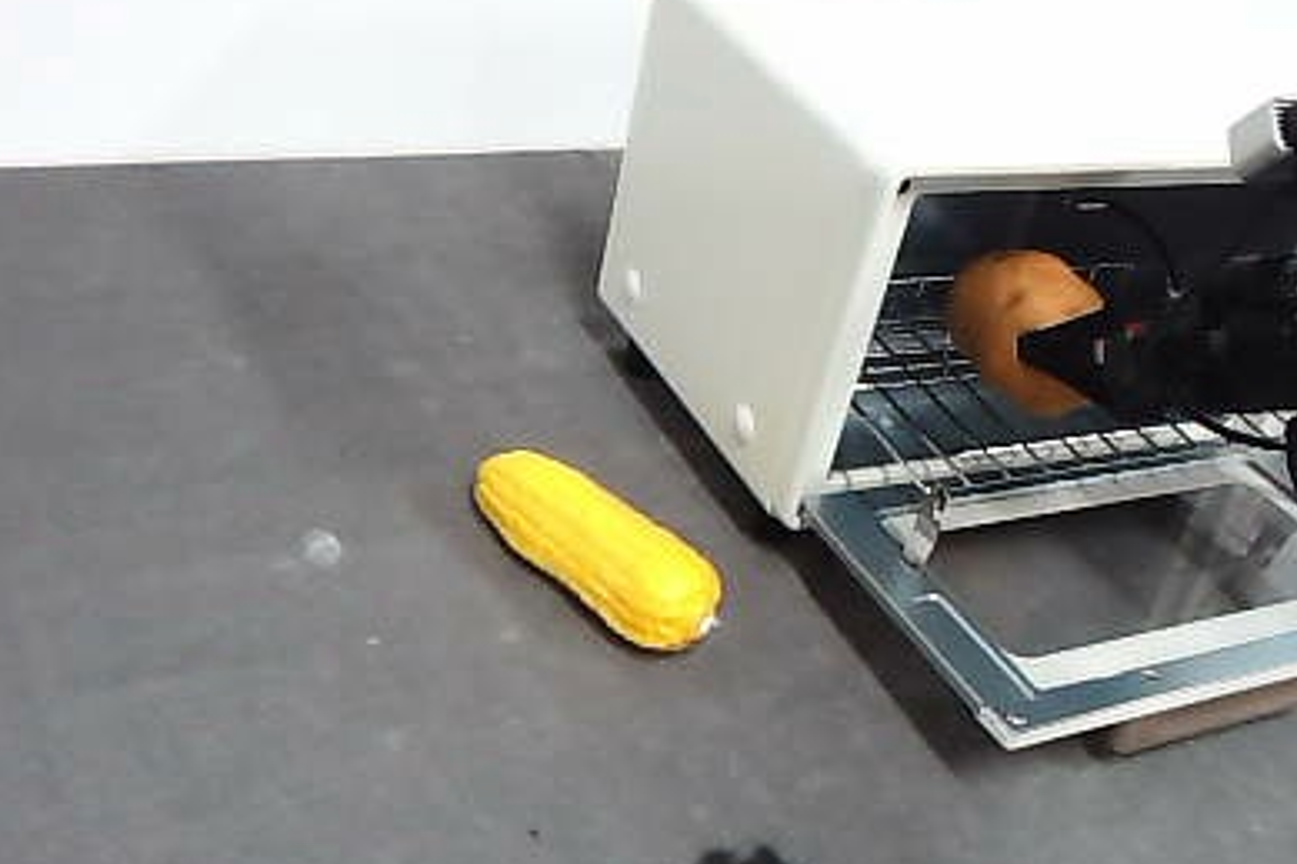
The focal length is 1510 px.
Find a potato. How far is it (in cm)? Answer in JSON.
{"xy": [1015, 328], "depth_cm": 69.5}
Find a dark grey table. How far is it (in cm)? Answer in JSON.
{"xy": [85, 658], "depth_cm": 55.3}
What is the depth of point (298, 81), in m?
0.86
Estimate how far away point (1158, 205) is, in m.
0.82
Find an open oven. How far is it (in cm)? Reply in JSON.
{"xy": [781, 191], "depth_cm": 62.8}
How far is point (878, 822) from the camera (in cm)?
58.1
